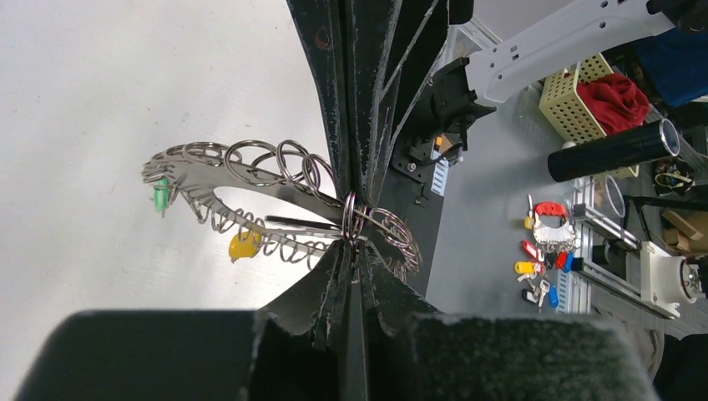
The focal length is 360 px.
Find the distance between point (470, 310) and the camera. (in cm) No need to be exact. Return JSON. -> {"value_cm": 60}
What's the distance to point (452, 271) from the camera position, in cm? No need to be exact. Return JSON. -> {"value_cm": 59}
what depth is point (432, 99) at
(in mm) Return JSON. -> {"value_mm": 537}
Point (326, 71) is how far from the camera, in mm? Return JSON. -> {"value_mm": 111}
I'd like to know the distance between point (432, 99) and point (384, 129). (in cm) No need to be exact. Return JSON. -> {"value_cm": 44}
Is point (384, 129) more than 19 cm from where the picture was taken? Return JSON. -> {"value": false}
